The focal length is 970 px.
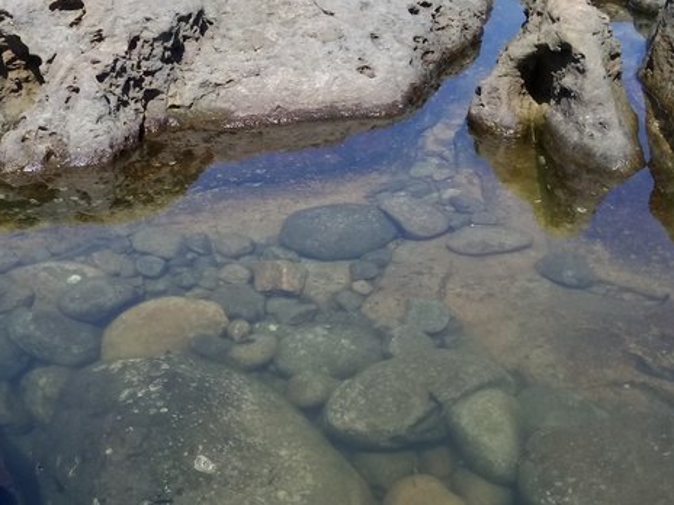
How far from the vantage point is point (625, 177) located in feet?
21.0

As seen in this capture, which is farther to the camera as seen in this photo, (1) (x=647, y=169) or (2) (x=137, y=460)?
(1) (x=647, y=169)

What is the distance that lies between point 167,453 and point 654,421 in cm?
207

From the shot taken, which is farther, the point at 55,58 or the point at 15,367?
the point at 55,58

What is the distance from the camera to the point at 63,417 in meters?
4.22

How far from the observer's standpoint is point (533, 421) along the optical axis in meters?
4.30

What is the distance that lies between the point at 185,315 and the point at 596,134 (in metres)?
3.13

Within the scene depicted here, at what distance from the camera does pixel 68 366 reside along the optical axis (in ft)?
15.1

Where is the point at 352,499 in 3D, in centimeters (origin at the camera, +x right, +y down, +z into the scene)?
(6, 96, 386)

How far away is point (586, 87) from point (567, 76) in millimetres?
209

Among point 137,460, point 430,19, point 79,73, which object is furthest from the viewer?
point 430,19

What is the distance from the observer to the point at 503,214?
19.6 feet

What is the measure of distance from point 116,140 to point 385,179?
184 cm

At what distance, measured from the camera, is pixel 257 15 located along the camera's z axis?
24.3 ft

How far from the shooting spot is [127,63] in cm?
669

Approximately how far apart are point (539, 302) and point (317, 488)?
5.89 ft

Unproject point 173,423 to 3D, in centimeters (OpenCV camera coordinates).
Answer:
(-69, 71, 410)

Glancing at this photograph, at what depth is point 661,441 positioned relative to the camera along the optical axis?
13.6ft

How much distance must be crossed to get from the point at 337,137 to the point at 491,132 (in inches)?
43.7

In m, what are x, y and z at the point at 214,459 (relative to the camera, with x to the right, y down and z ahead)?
(-0.50, 0.83, 3.95)

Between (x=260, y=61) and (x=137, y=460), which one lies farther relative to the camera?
(x=260, y=61)

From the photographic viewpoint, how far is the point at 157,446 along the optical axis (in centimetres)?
398

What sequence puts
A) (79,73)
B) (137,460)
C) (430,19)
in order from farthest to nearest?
1. (430,19)
2. (79,73)
3. (137,460)
